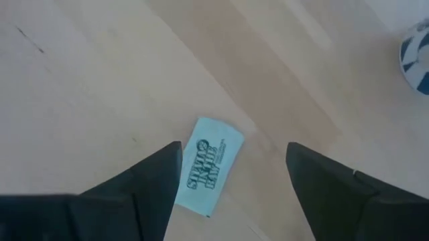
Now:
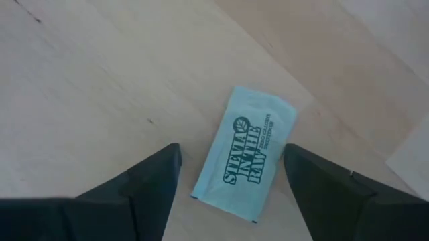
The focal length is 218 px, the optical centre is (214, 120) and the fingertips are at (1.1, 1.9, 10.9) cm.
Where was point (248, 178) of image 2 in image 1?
[205, 184]
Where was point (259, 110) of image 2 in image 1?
[217, 135]
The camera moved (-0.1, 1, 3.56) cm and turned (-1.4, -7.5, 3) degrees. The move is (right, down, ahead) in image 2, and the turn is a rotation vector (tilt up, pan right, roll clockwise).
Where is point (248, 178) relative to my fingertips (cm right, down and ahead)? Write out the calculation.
In image 1: (205, 184)
Lens distortion: small
Corrected for the turn = (205, 184) rotated by (1.4, 7.5, -3) degrees = (237, 178)
Parallax in x = 237 − 248 = -11 px
Pixels from centre = 237 − 214 = 23 px
Depth = (focal length × move right − pixels from centre × move ahead) / parallax = (218 × (-0.1) − 23 × 3.56) / (-11) = (-21.8 − 81.88) / (-11) = -103.68 / (-11) = 9.4 cm
Right of the camera = (x − centre x) × depth / focal length = (248 − 214) × 9.4 / 218 = 1.5 cm
Down from the camera = (y − centre y) × depth / focal length = (178 − 120) × 9.4 / 218 = 2.5 cm
From the fingertips = (right, down, depth) − fingertips = (1.5, 2.5, 9.4) − (1.1, 1.9, 10.9) = (0.4, 0.6, -1.5) cm
Between the fingers? yes
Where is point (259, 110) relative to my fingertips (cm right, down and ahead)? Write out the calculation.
In image 1: (217, 135)
Lens distortion: small
Corrected for the turn = (217, 135) rotated by (1.4, 7.5, -3) degrees = (246, 129)
Parallax in y = 129 − 110 = 19 px
Pixels from centre = 129 − 120 = 9 px
Depth = (focal length × move down − pixels from centre × move ahead) / parallax = (218 × 1 − 9 × 3.56) / 19 = (218 − 32.04) / 19 = 185.96 / 19 = 9.8 cm
Right of the camera = (x − centre x) × depth / focal length = (259 − 214) × 9.8 / 218 = 2.0 cm
Down from the camera = (y − centre y) × depth / focal length = (110 − 120) × 9.8 / 218 = -0.4 cm
From the fingertips = (right, down, depth) − fingertips = (2.0, -0.4, 9.8) − (1.1, 1.9, 10.9) = (0.9, -2.3, -1.1) cm
Between the fingers? no
